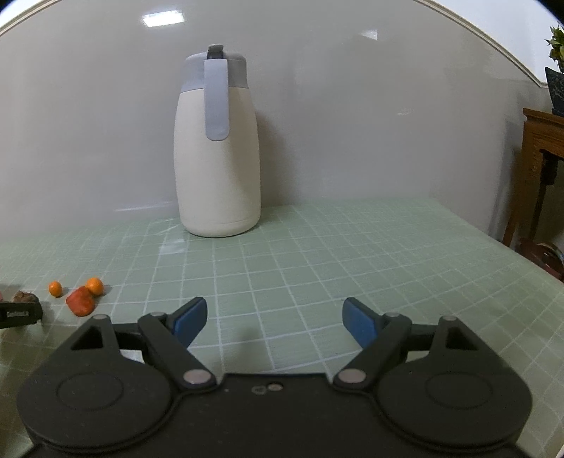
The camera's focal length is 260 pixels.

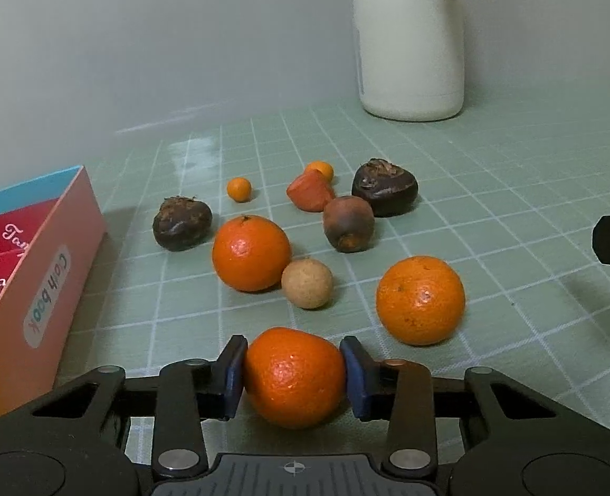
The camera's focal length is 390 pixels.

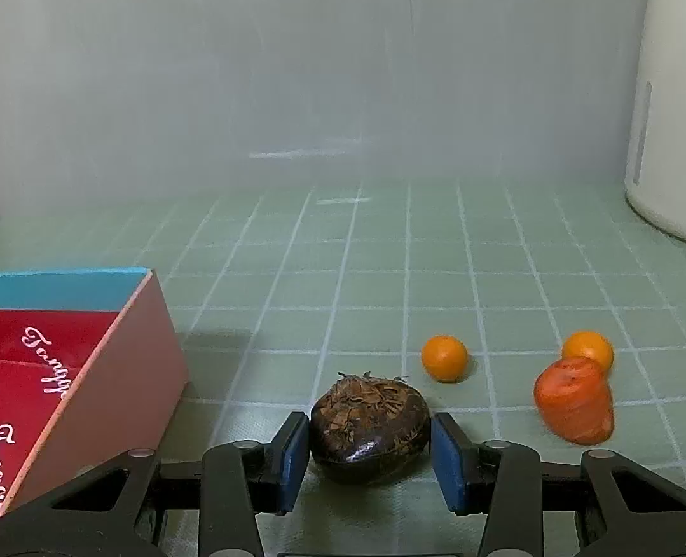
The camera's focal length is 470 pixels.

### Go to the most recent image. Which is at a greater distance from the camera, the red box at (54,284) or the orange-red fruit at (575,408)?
My answer is the red box.

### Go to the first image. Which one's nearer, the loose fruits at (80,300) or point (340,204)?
The loose fruits at (80,300) is in front.

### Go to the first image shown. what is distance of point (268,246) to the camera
The depth is 34.5 cm.

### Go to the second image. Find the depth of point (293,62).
It's roughly 47.7 cm from the lens.

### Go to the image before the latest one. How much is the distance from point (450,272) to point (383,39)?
approx 31.1 cm

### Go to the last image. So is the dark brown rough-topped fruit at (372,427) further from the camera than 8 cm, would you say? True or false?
true

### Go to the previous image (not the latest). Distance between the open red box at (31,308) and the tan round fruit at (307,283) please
Roughly 13.7 cm in a straight line.

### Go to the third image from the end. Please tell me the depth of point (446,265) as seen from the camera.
That's 29.6 cm.

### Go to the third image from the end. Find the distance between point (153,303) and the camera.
The camera is 23.5 cm from point (153,303).

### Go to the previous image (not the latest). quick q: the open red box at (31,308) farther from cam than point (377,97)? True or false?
false

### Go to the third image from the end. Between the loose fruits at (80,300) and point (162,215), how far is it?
Approximately 28.2 cm.

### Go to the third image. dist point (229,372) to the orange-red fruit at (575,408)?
My estimate is 14.5 cm.

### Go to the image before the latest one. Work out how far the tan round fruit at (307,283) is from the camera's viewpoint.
Approximately 18.3 cm.

